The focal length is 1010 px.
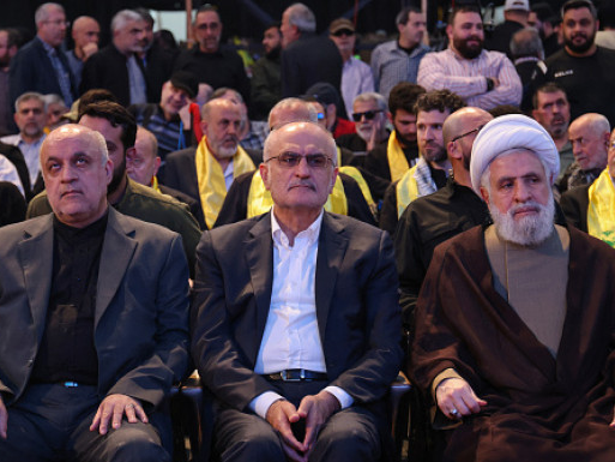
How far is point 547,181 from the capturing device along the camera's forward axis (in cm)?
372

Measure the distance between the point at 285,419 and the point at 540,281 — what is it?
1032 mm

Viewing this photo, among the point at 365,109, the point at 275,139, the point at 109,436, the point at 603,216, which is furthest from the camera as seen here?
the point at 365,109

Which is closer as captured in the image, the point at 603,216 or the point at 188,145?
the point at 603,216

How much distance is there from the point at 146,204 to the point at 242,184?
972 millimetres

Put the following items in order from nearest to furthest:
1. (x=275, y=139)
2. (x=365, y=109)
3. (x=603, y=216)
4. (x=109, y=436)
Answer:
(x=109, y=436)
(x=275, y=139)
(x=603, y=216)
(x=365, y=109)

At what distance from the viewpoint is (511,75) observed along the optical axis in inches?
287

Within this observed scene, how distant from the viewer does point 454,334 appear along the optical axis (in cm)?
363

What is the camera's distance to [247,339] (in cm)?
370

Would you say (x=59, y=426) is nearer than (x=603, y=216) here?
Yes

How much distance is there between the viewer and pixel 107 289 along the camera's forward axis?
3555 millimetres

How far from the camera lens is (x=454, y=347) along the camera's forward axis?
11.7ft

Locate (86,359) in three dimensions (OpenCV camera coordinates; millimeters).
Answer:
(-763, 444, 3536)

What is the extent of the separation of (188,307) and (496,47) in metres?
5.54

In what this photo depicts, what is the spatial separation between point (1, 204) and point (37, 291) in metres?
1.97

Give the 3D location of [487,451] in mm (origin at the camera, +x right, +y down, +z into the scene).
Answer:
(584, 716, 3270)

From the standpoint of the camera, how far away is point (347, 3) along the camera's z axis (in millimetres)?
13014

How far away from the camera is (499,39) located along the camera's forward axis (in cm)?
859

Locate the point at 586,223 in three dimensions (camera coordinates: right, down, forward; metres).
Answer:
(1.49, -0.04, 5.36)

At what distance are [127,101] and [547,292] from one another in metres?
5.29

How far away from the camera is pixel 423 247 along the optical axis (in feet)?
14.4

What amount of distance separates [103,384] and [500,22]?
7171 millimetres
